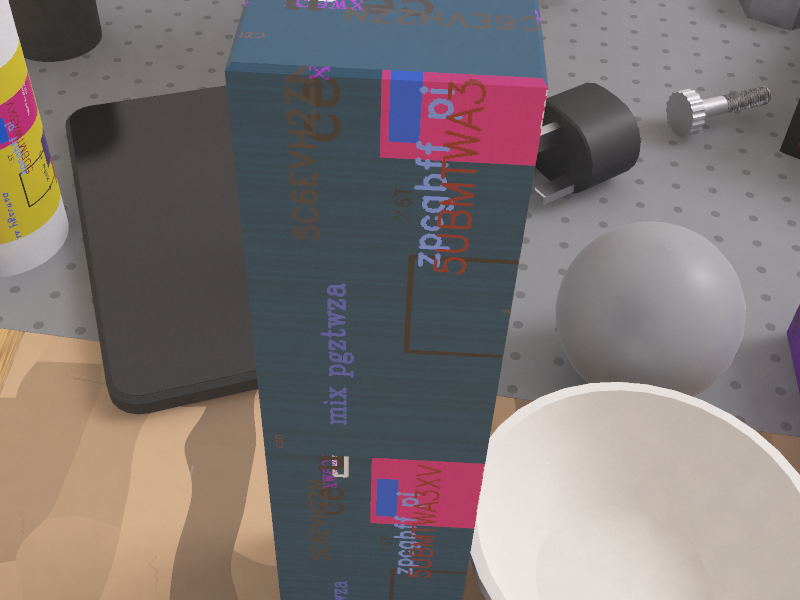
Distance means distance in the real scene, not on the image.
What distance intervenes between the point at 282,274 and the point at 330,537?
72 millimetres

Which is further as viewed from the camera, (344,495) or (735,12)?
(735,12)

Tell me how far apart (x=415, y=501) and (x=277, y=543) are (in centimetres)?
3.2

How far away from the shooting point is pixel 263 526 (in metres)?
0.282

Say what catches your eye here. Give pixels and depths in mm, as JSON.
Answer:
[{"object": "ball", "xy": [651, 309], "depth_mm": 279}, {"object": "phone", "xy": [164, 248], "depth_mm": 349}]

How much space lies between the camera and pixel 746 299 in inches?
13.90

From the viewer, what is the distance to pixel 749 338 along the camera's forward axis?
34.0 cm

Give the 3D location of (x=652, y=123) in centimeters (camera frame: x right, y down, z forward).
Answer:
(10.8, -7.6, 42.6)

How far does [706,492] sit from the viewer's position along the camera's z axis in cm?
28.0

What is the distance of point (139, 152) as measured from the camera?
0.386m

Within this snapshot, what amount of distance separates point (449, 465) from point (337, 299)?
45 mm

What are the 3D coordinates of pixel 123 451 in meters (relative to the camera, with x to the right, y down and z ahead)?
(-0.083, 0.046, 0.299)

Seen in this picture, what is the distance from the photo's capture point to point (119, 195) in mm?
368

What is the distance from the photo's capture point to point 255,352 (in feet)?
0.516

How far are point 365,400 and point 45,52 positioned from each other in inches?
13.25

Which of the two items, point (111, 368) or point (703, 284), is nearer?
point (703, 284)

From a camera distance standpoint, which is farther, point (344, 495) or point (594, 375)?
point (594, 375)

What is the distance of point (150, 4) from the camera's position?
1.572 feet
